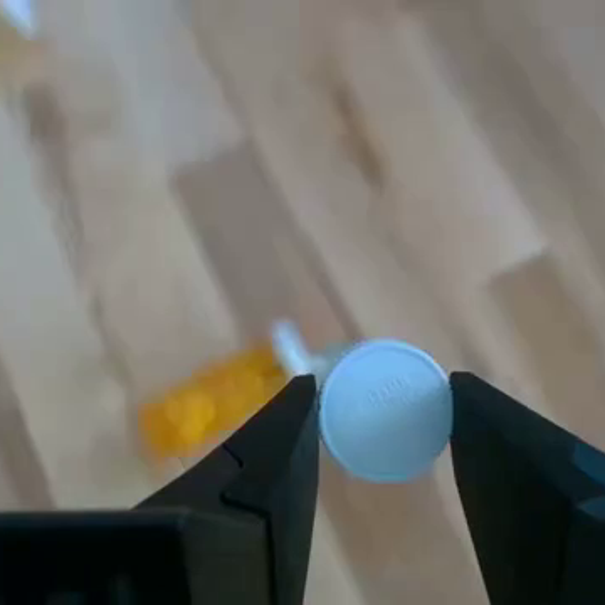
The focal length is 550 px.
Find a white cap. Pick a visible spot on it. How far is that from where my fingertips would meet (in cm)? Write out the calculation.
Where the fingertips would meet: pixel (389, 396), depth ≈ 10.9 cm
White cap: pixel (387, 395), depth ≈ 10.1 cm
Ahead = object depth - fingertip depth = 10.1 - 10.9 = -0.8 cm
Right of the fingertips ≈ -0.1 cm
Down from the fingertips ≈ -0.1 cm
Distance = sqrt(ahead^2 + right^2 + down^2) = sqrt((-0.8)^2 + (-0.1)^2 + (-0.1)^2) = 0.8 cm
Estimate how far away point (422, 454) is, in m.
0.101
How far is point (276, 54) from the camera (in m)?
0.244
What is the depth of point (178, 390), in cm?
20.2
